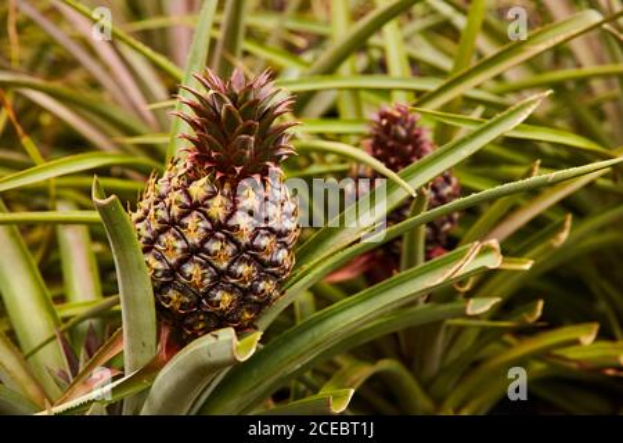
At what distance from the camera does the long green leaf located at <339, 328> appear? ~109.0 cm
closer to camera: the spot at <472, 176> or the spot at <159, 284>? the spot at <159, 284>
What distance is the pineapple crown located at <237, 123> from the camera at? ~101.4 cm
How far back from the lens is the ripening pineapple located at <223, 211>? ~100.3 cm
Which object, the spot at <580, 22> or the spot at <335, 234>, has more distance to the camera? the spot at <580, 22>
